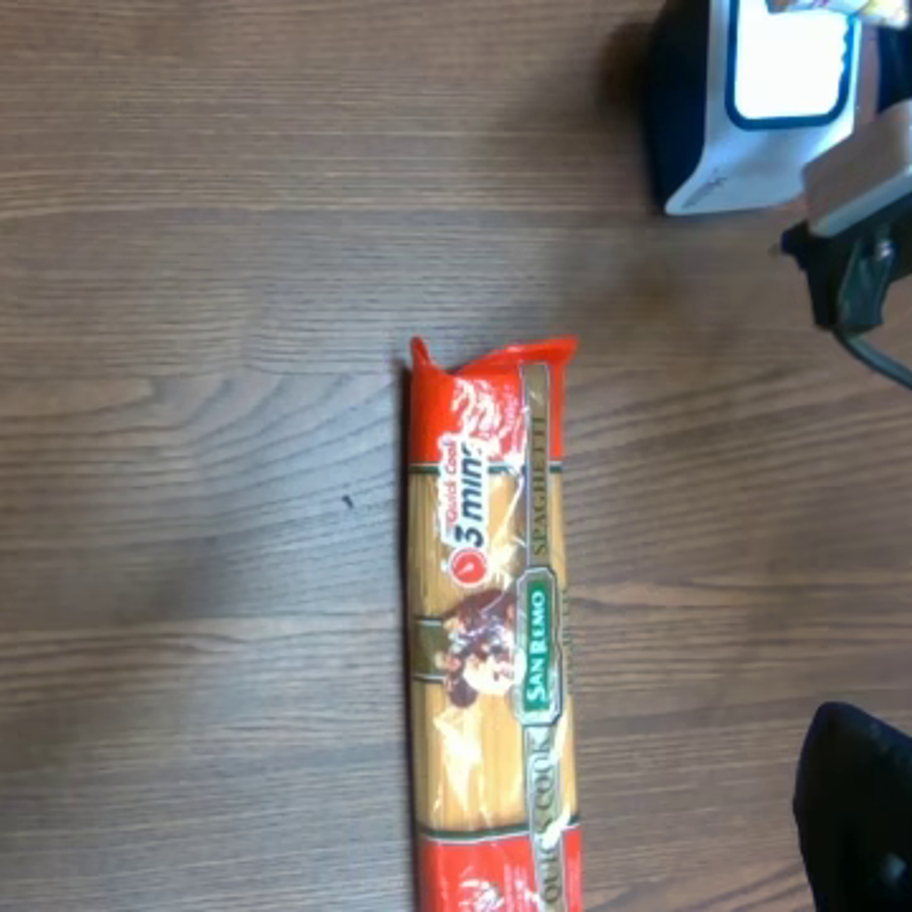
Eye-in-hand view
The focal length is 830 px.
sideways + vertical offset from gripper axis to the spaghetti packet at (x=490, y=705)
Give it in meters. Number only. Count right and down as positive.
0.071, 0.215

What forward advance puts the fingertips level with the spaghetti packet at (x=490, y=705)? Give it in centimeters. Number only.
23.9

